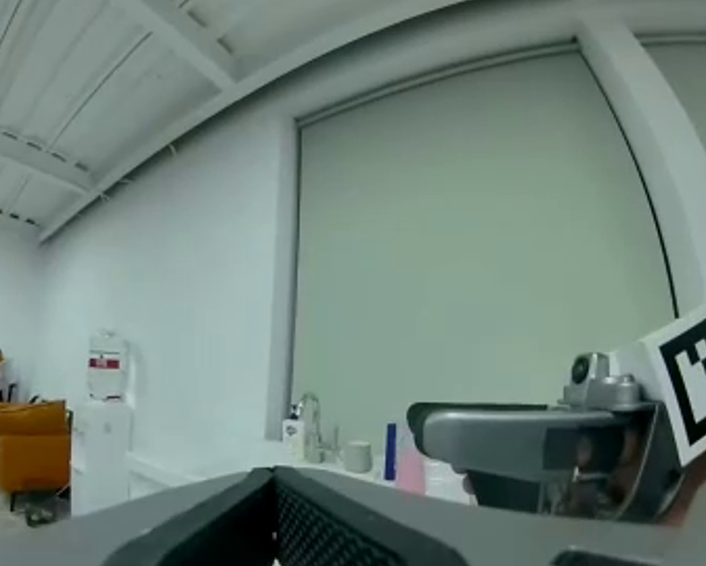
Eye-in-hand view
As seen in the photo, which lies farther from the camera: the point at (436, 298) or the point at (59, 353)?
The point at (59, 353) is more distant.
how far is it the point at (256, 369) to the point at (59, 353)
Best guess: 246 centimeters.
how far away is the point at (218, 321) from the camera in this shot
140 centimeters or so.
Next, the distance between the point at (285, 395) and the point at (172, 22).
Close to 189 centimeters.
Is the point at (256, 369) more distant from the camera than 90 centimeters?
yes
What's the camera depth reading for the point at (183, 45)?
Its depth is about 124 centimeters.
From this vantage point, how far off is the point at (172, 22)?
113 centimeters or so.
